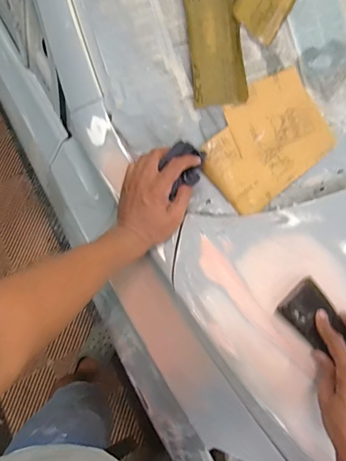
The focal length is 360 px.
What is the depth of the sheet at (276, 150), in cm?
59.5
